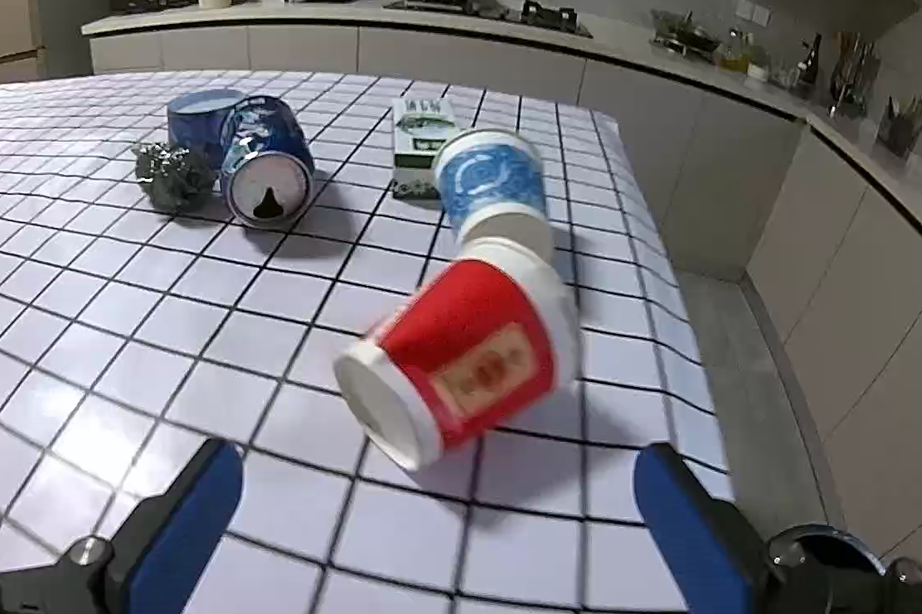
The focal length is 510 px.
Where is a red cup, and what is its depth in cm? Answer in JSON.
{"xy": [487, 340], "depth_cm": 17.9}
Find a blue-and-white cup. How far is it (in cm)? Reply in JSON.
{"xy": [487, 172], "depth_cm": 27.8}
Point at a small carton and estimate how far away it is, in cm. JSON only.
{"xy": [422, 120], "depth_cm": 38.7}
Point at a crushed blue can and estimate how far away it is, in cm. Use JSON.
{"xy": [265, 165], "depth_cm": 27.9}
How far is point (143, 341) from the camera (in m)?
0.227
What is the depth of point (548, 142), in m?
0.476
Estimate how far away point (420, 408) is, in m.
0.167
